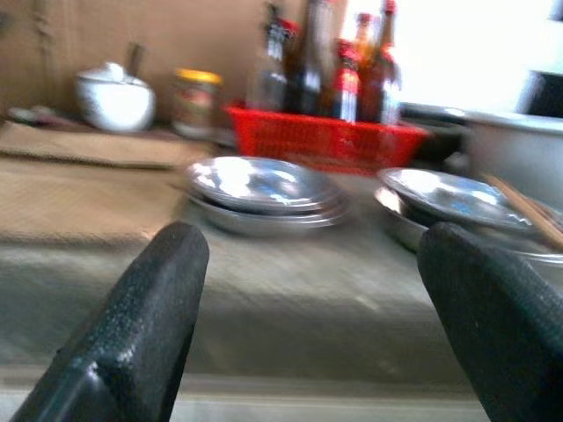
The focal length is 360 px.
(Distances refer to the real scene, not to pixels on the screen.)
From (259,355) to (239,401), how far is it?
4.5cm

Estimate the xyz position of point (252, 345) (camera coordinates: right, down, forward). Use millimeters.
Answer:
(-20, 93, 238)

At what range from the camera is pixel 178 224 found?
9.3cm

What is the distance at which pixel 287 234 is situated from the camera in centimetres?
31.3

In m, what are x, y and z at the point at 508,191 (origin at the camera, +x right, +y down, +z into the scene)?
(0.214, -0.015, 0.339)

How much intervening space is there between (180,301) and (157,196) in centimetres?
29.5

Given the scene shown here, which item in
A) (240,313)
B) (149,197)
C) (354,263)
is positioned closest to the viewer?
(240,313)

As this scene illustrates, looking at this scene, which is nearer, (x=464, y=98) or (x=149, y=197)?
(x=149, y=197)

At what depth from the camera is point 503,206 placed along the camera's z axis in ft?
1.09

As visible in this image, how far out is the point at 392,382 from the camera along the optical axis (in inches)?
10.01

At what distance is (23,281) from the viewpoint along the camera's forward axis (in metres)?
0.22

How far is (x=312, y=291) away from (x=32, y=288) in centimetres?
17.5

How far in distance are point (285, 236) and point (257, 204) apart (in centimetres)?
5.0

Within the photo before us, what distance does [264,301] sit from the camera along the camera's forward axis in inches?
8.99

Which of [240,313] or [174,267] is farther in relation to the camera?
[240,313]

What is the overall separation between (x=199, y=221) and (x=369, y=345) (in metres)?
0.17

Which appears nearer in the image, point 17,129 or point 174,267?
point 174,267

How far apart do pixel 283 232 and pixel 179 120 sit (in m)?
0.43

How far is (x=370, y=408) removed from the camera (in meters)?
0.26

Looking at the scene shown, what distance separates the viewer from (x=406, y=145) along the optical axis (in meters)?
0.54

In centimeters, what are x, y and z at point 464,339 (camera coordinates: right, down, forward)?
(4.1, 3.0, 8.0)

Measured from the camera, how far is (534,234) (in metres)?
0.26

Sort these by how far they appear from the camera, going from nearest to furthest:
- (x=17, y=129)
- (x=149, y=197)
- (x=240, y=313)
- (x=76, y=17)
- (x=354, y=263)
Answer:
(x=240, y=313), (x=354, y=263), (x=149, y=197), (x=17, y=129), (x=76, y=17)
